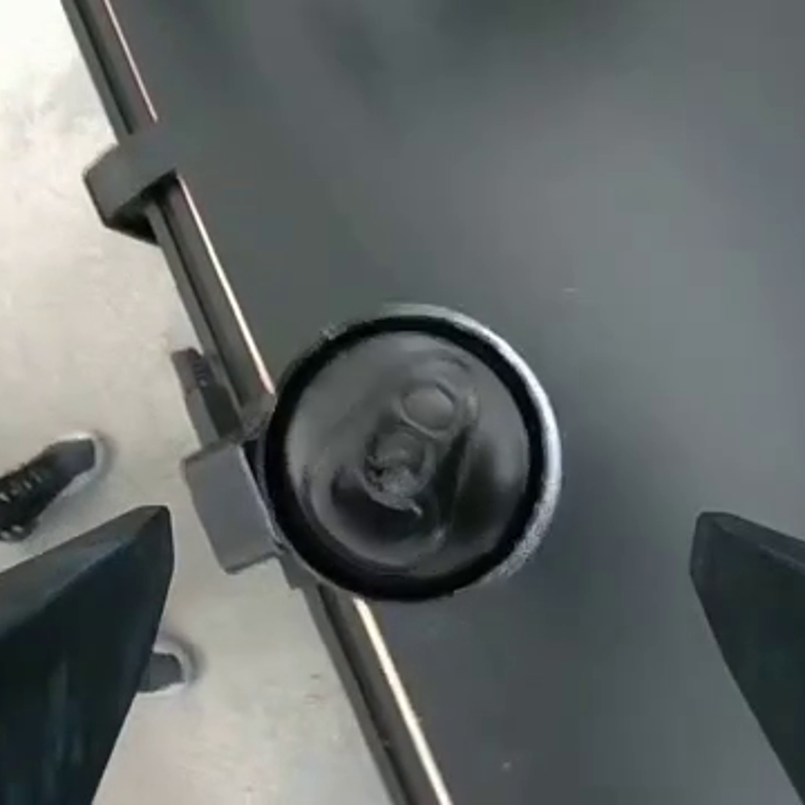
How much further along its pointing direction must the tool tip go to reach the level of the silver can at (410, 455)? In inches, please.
About 0.9 inches

